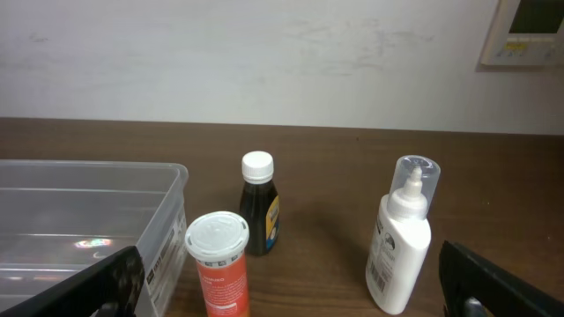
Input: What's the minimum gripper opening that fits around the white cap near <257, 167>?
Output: approx. 29 millimetres
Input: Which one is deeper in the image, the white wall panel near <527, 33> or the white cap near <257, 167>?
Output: the white wall panel
